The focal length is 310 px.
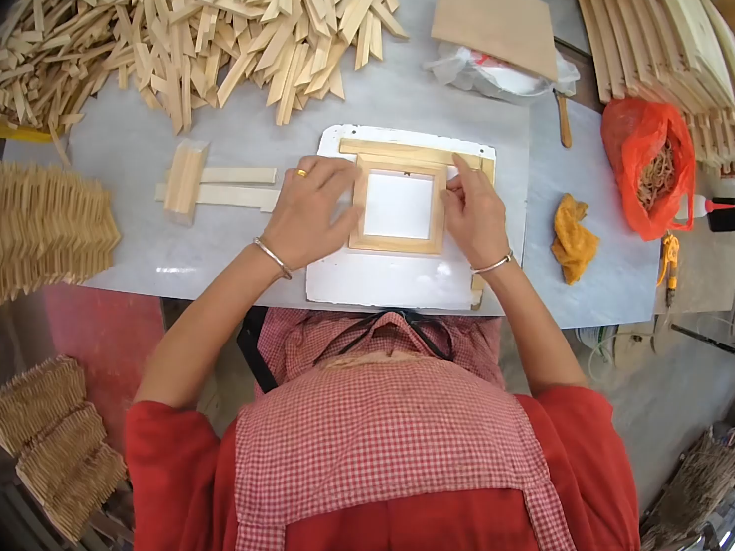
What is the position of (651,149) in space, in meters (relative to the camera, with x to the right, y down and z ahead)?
(0.442, -0.202, 0.290)

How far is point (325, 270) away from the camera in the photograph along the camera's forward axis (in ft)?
1.235

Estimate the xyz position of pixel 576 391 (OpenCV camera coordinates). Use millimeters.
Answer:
(219, 125, 251)

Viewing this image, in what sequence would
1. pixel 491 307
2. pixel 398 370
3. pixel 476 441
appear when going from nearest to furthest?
pixel 476 441 → pixel 398 370 → pixel 491 307

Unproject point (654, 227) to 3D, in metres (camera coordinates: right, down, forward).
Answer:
(0.474, -0.081, 0.334)

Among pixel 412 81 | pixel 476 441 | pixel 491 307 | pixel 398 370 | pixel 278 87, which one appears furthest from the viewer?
pixel 491 307

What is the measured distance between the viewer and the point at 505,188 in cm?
37.5

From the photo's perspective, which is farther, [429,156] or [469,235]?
[429,156]

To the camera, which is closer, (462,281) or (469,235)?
(469,235)

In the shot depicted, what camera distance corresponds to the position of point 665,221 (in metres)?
0.335

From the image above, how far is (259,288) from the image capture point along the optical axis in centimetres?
27.2

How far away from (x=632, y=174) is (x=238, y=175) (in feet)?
1.922

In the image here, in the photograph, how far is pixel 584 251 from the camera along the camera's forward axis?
0.364 m

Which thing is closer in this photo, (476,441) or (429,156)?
(476,441)

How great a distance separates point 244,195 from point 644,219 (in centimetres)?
59.5

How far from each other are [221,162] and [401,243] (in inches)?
10.08

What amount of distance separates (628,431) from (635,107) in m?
2.346

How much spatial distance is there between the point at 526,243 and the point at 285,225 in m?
0.328

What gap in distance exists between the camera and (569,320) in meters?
0.416

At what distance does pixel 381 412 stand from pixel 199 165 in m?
0.350

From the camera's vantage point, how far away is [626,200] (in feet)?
1.178

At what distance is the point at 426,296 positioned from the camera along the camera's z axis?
0.389 meters

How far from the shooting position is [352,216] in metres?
0.323
